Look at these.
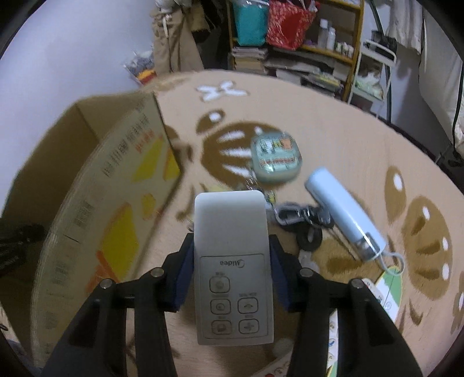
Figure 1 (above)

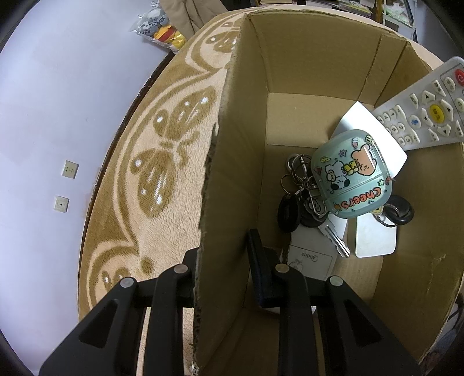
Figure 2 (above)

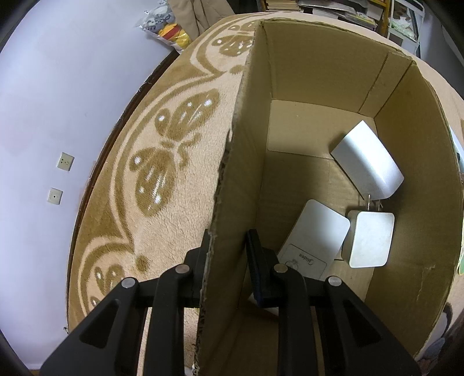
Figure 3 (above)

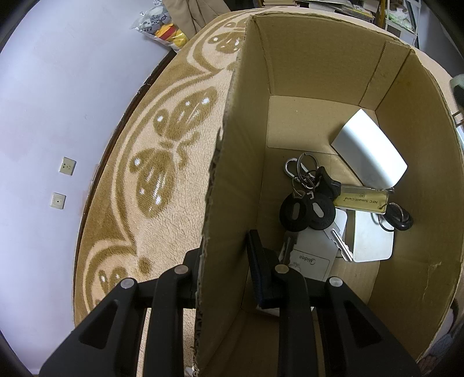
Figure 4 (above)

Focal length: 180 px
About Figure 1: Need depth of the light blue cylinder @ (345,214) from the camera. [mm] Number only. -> 144
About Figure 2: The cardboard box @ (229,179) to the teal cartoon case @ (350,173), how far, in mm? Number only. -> 78
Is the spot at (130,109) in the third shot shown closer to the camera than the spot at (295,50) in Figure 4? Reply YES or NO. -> NO
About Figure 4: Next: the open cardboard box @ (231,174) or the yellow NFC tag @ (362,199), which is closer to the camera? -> open cardboard box
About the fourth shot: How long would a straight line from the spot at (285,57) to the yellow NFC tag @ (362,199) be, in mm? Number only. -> 138
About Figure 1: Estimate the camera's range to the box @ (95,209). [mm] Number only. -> 91
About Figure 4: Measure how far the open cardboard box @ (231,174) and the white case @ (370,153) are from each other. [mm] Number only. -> 109
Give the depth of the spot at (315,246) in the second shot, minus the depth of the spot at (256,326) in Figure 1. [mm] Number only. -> 46
